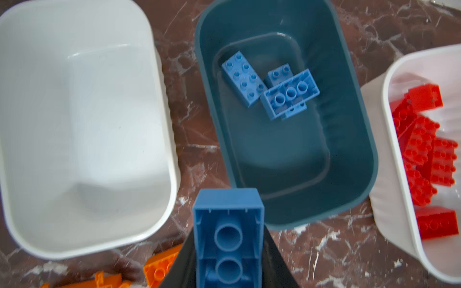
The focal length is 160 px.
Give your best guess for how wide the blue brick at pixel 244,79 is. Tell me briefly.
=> Maybe 3.6 centimetres.
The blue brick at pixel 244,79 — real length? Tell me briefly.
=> Probably 6.4 centimetres.
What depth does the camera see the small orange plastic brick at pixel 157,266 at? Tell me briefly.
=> I'd estimate 20.2 centimetres.
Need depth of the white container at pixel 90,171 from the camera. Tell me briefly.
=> Approximately 22.0 centimetres.
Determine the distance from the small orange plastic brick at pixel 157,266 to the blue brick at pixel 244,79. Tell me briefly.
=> Roughly 25.1 centimetres.
